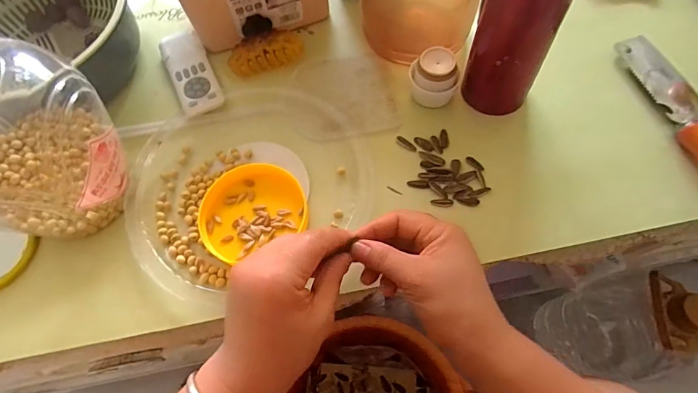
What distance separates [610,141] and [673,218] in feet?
0.295

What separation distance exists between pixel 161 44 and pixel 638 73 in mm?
536

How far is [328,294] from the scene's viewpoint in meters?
0.282

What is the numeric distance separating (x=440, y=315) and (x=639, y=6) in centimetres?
46.9

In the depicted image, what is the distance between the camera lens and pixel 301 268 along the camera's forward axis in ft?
0.838

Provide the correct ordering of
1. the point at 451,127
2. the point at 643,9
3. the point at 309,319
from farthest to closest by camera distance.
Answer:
the point at 643,9, the point at 451,127, the point at 309,319

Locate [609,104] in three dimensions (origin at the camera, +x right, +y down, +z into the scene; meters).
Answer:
(0.267, -0.094, 0.414)

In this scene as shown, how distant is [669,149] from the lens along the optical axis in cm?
38.6

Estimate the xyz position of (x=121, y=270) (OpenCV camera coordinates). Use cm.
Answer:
(-21.1, 6.9, 37.6)

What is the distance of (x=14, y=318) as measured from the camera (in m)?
0.365

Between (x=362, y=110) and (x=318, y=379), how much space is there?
399 mm

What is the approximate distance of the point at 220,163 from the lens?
1.369ft

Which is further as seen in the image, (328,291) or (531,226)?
(531,226)

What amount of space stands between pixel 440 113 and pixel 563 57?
14.8cm

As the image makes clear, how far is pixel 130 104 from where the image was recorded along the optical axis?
470mm

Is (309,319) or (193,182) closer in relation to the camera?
(309,319)

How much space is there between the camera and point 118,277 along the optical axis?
0.374m

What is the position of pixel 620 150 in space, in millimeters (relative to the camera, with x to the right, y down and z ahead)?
(266, -45, 396)

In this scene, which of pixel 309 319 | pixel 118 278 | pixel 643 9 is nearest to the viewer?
pixel 309 319

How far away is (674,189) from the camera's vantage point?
370 millimetres

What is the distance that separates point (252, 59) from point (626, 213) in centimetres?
41.1

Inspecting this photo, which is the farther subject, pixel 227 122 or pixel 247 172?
pixel 227 122

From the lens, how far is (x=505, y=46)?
36.1 centimetres
